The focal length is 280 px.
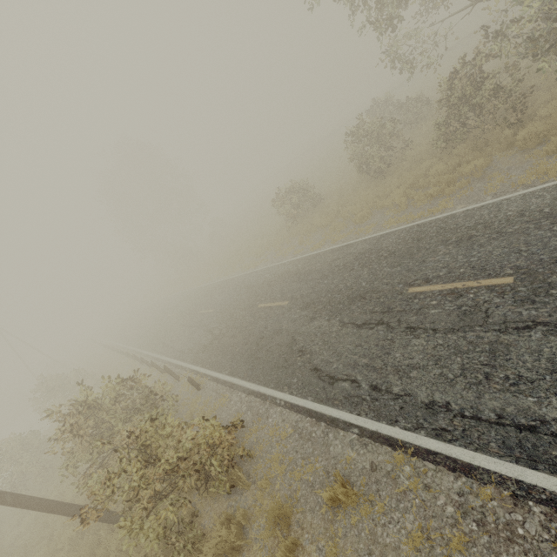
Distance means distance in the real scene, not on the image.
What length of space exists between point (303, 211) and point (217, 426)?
673 inches

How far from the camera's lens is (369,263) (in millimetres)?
9828

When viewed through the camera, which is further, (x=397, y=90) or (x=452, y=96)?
(x=397, y=90)

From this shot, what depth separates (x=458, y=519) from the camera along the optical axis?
12.8 ft

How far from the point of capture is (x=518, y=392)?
4.34m

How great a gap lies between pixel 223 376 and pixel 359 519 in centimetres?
702

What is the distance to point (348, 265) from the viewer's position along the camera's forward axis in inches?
422

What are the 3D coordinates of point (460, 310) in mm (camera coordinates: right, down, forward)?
(3941, 687, 6020)

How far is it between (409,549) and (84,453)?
9286mm

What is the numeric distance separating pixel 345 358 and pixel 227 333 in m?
7.38

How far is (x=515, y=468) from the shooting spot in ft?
12.4

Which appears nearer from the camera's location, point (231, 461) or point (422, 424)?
point (422, 424)

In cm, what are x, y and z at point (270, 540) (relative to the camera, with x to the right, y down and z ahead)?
(-16, 499, 530)

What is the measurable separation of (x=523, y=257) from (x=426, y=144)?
40.7 ft

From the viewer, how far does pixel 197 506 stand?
6984mm

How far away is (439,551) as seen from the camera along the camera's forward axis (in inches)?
149

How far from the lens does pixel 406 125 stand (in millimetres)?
20047

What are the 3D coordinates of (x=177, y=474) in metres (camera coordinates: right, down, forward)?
(-1.99, 3.86, 5.48)

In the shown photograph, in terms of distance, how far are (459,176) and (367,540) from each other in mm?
11798

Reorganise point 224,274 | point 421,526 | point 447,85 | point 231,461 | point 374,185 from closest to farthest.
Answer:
point 421,526, point 231,461, point 447,85, point 374,185, point 224,274

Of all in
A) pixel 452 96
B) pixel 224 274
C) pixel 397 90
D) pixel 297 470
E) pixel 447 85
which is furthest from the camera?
pixel 397 90

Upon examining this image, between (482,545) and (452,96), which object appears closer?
(482,545)

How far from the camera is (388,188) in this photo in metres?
14.1
